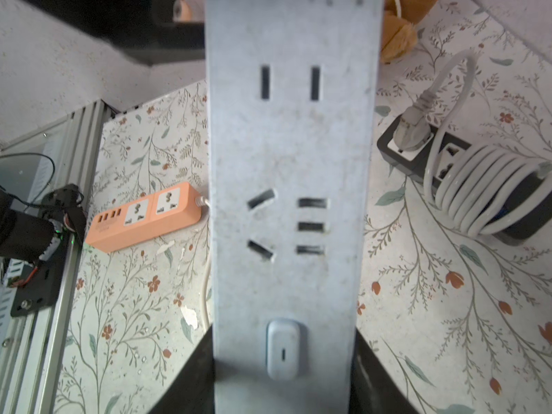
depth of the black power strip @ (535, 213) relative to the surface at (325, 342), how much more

~11.5cm

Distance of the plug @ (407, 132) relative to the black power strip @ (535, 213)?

~11.7cm

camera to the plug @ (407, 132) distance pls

~23.4cm

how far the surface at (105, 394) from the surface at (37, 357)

~12.8cm

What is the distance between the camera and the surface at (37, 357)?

~32.1cm

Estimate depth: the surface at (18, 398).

~30.6cm

